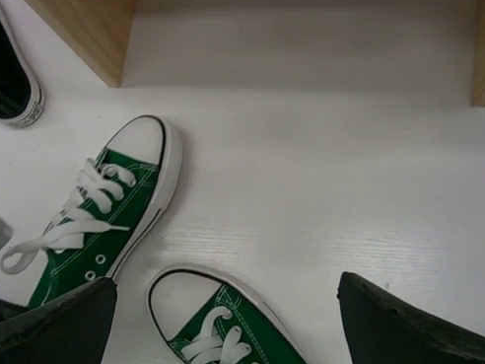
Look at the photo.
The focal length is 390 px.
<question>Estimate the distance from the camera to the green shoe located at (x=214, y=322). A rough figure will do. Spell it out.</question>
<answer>thirteen inches</answer>
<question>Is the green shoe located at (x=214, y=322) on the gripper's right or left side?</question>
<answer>left</answer>
